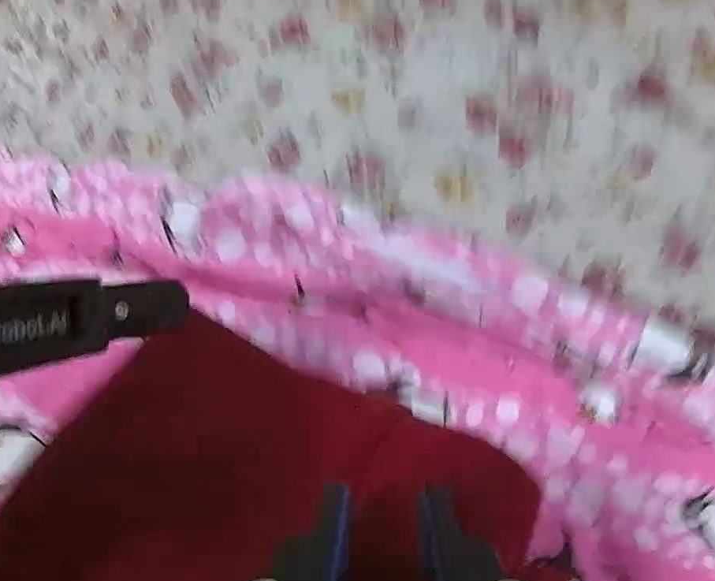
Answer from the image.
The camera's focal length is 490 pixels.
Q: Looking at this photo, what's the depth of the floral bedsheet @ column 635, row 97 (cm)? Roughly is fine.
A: 26 centimetres.
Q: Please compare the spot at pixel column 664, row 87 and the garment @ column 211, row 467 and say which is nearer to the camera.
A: The garment @ column 211, row 467.
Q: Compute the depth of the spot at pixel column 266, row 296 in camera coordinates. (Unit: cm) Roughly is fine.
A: 31 centimetres.
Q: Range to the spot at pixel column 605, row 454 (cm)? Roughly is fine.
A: 21 centimetres.
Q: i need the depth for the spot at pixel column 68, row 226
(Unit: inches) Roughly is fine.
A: 16 inches.
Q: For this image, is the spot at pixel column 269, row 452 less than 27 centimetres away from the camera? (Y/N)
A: Y.
